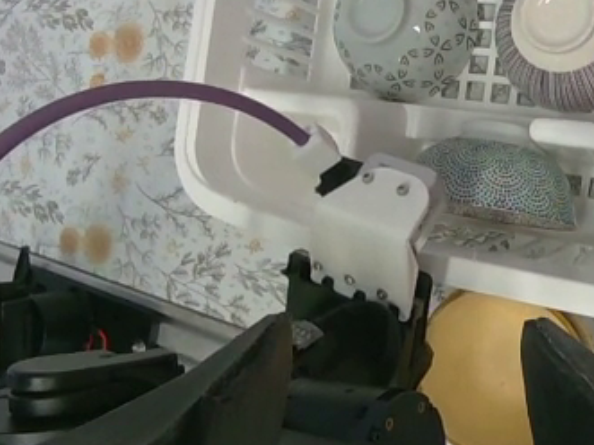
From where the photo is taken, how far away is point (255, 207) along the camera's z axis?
459 mm

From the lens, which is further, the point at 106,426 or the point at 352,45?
the point at 352,45

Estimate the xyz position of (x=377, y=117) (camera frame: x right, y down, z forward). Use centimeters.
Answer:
(5.6, -7.3, 48.5)

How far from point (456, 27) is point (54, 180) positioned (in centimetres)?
47.8

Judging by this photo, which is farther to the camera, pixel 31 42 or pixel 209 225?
pixel 31 42

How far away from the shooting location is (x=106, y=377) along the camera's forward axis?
0.265m

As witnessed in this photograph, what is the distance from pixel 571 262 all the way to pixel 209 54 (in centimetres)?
27.1

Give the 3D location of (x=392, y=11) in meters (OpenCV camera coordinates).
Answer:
(0.067, -0.150, 0.487)

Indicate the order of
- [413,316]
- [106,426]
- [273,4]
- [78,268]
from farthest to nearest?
[78,268] → [273,4] → [413,316] → [106,426]

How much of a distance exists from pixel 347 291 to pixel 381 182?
60 mm

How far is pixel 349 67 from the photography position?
0.536m

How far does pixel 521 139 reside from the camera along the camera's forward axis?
423 millimetres

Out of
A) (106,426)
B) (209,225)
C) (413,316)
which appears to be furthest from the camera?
(209,225)

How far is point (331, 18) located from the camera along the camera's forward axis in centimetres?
58.6

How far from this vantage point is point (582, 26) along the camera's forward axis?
41.3 cm

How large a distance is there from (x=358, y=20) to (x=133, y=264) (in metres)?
0.351

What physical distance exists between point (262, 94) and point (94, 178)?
1.019ft

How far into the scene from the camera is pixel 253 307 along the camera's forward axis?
64.3cm

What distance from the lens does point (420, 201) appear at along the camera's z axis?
0.327 meters

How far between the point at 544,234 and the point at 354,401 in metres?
0.255

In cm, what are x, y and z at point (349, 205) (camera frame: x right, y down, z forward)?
(2.6, -0.8, 34.0)

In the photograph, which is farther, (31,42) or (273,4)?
(31,42)

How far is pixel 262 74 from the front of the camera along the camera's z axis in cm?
51.7
